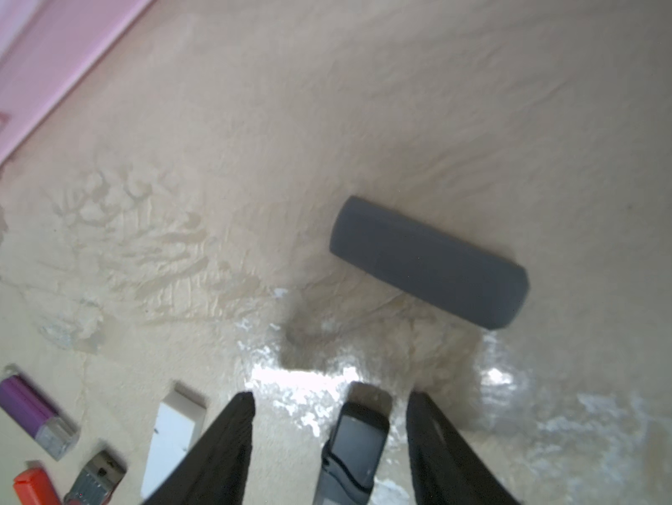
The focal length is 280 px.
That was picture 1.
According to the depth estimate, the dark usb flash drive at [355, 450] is 102 mm from the camera.
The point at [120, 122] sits 103 mm from the camera.
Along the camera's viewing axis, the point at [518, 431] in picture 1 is 93 mm out.
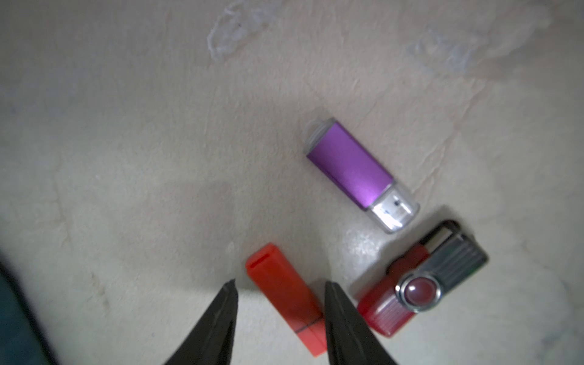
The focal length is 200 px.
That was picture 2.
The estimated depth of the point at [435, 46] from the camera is 72 mm.
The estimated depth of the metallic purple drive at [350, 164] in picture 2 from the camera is 77 mm.
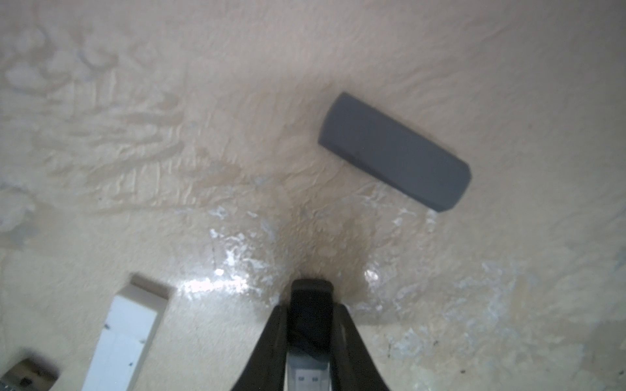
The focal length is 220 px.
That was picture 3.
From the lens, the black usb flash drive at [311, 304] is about 86 mm away.
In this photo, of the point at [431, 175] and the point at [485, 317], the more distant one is the point at [485, 317].
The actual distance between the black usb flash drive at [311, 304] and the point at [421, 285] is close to 49 mm.
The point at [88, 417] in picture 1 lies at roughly 144 mm from the camera.
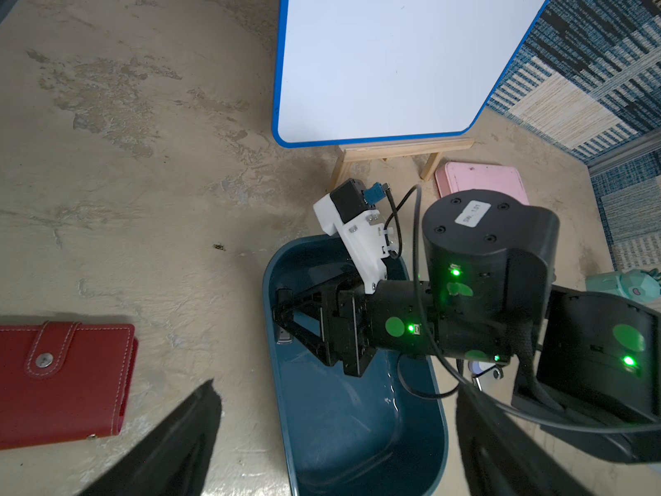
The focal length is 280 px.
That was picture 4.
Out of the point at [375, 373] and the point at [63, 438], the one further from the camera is the point at [375, 373].
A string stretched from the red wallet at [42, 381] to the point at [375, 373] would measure 292 mm.
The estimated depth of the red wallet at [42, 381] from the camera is 214 mm.
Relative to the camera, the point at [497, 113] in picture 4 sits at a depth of 614 mm.
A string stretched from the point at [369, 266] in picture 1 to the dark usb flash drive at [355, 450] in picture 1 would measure 64 mm.
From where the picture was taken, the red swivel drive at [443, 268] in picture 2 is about 77 mm away.
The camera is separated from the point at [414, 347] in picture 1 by 95 mm.
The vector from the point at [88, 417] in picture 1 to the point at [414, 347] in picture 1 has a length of 170 mm.
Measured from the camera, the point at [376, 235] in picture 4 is 240 mm away.
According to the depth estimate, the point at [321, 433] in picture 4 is 289 mm from the camera.
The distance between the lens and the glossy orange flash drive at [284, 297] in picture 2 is 89 mm.
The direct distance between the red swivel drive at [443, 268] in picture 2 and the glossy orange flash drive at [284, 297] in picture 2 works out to 63 mm.
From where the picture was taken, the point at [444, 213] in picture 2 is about 83 mm away.
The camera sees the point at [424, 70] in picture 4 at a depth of 283 mm.
